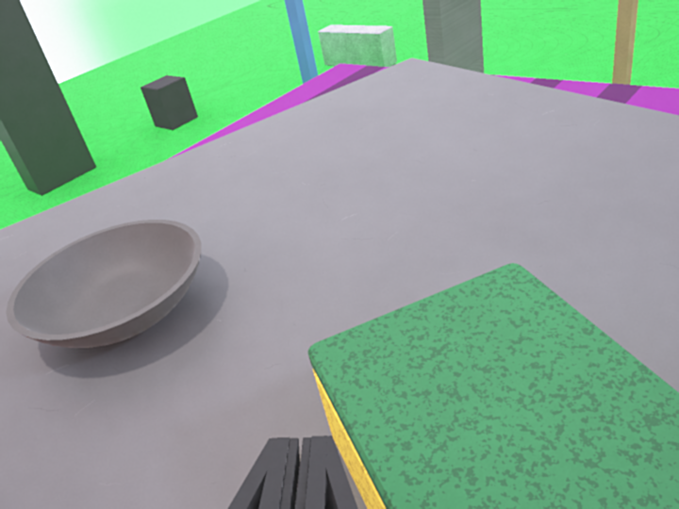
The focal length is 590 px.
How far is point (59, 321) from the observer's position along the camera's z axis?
267 mm

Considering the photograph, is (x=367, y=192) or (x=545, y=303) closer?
(x=545, y=303)

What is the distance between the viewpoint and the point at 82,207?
378 millimetres

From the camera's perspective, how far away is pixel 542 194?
0.957ft

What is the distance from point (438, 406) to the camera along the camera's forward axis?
14.7 centimetres

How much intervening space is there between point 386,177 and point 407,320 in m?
0.17

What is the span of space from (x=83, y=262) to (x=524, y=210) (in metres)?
0.21

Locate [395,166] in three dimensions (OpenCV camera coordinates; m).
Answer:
(0.033, -0.051, 0.345)

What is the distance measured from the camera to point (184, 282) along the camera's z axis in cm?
24.6

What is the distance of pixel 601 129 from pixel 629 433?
0.809 ft

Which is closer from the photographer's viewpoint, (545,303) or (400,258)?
(545,303)

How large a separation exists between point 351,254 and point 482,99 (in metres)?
0.18

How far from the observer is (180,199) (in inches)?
14.24

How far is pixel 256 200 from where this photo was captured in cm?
34.2

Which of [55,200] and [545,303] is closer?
[545,303]

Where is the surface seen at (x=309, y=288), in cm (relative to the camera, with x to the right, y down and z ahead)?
(-1.3, 1.5, 26.4)

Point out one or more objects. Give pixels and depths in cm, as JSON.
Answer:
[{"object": "sponge", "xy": [497, 405], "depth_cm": 14.4}, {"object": "bowl", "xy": [107, 285], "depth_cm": 29.0}]

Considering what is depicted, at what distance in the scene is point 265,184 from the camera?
357 millimetres
